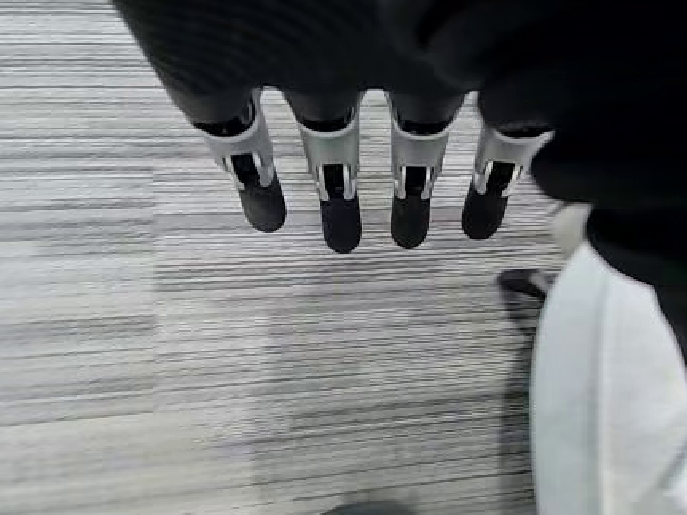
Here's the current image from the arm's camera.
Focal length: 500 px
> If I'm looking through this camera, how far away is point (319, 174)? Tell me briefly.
I'd estimate 16.2 cm.
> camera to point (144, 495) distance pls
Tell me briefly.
50.7 cm from the camera.
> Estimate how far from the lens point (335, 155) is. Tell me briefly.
15.0 cm, roughly.
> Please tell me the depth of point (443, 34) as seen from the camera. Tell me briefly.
Close to 6.3 cm.
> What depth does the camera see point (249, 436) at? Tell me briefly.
It's roughly 52.8 cm from the lens.
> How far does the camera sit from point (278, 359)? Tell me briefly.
Close to 55.3 cm.
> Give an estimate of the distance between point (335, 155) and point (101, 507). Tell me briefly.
Roughly 51.4 cm in a straight line.
